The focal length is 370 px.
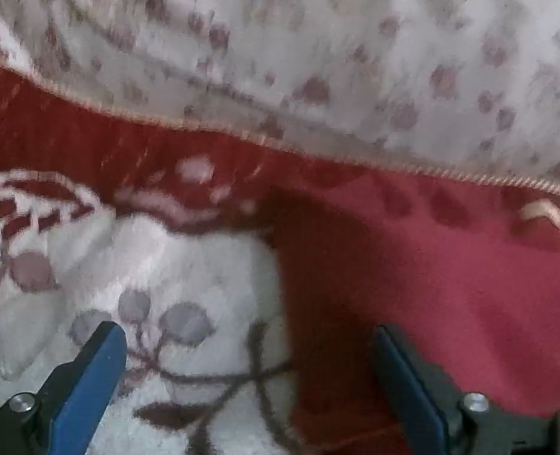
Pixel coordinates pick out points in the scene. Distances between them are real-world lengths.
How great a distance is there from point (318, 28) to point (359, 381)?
263 mm

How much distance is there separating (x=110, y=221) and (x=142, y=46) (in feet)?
0.574

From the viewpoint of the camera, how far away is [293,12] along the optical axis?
26.8cm

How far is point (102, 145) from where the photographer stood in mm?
292

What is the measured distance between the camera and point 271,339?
17.1 centimetres

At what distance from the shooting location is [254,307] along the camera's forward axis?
184 mm

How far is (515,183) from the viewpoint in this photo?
0.291 meters

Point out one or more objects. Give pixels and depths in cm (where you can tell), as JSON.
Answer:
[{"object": "white floral blanket", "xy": [134, 452], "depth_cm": 12.6}, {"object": "dark red garment", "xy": [493, 304]}]

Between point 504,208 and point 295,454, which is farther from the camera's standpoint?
point 504,208

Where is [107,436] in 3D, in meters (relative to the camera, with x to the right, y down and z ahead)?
(-0.073, 0.093, 0.129)

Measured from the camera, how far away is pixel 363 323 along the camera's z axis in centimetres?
13.7

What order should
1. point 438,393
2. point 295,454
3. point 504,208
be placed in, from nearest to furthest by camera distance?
point 438,393 → point 295,454 → point 504,208

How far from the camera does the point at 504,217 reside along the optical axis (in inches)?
9.57

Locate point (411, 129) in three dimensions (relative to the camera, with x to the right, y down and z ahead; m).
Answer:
(0.114, -0.083, 0.293)

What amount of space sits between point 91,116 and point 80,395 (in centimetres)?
30.4

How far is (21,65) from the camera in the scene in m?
0.295

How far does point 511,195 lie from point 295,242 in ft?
0.707

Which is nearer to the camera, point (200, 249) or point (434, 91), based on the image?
point (200, 249)
